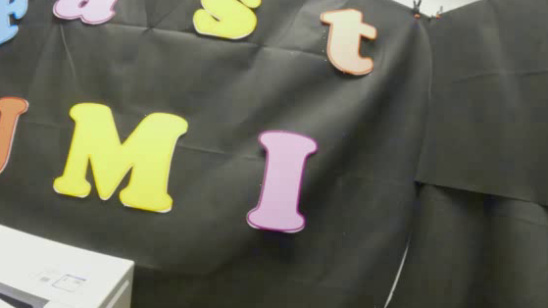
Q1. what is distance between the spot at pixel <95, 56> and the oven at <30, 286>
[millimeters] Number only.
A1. 743

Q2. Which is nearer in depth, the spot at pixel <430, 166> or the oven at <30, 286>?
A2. oven at <30, 286>

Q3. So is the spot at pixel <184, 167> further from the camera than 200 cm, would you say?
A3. No

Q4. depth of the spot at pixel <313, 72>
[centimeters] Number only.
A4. 93.7

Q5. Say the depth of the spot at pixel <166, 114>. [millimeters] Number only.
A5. 841

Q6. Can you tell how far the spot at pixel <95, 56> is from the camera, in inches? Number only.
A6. 31.2

